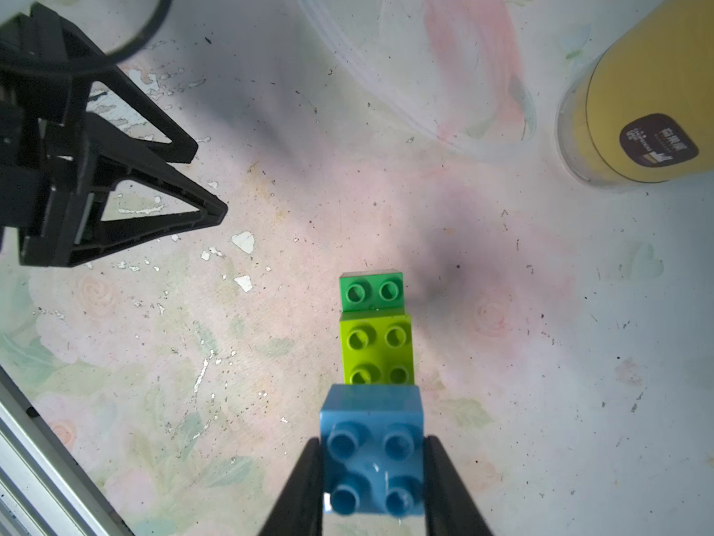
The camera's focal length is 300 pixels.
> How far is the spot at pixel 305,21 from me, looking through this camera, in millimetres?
281
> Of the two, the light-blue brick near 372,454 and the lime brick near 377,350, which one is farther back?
lime brick
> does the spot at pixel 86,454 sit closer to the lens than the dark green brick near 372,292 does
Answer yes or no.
No.
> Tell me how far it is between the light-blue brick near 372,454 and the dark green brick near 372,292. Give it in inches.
2.8
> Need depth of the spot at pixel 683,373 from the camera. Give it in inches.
11.6
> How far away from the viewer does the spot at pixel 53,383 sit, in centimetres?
29.1
